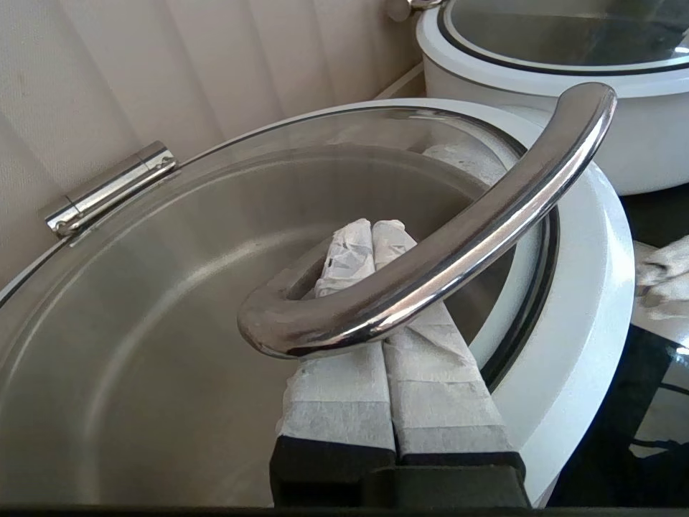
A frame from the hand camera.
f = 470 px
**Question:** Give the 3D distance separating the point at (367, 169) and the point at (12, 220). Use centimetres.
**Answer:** 28.0

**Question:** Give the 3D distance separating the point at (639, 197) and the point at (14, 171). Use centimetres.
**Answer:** 52.2

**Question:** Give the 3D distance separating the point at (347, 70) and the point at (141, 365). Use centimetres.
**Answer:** 41.5

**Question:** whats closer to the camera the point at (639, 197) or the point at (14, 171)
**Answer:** point at (14, 171)

